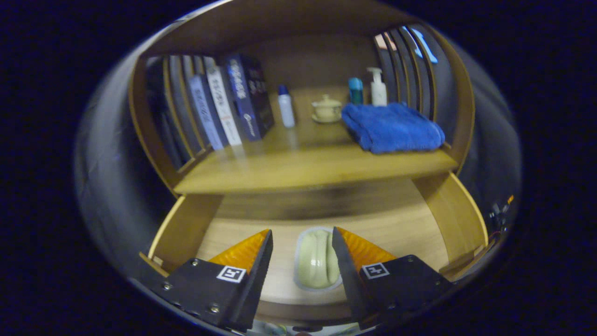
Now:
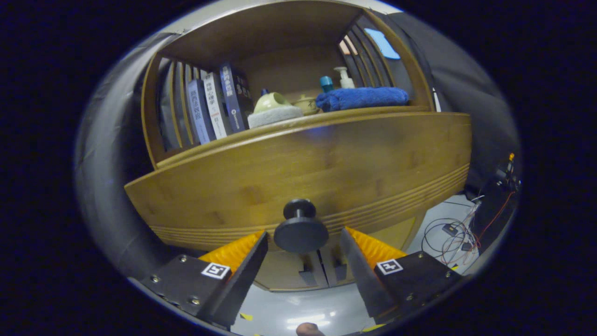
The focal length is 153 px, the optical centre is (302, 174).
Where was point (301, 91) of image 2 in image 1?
[325, 88]
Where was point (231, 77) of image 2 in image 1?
[242, 73]
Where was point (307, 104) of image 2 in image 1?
[330, 110]
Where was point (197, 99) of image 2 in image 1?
[203, 99]
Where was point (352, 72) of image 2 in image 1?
[386, 71]
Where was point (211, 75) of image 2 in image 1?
[216, 70]
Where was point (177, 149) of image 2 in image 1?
[189, 164]
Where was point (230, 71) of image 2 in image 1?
[240, 66]
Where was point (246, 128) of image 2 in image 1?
[262, 136]
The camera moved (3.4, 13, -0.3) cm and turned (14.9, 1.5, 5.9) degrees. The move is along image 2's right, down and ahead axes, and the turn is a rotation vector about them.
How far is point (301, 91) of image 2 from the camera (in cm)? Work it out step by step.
Match in image 1: (325, 88)
Lens distortion: too large to triangulate
Depth by eye ≈ 45.7 cm
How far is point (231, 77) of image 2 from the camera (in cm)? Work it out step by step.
Match in image 1: (242, 73)
Lens distortion: too large to triangulate
Depth by eye ≈ 29.0 cm
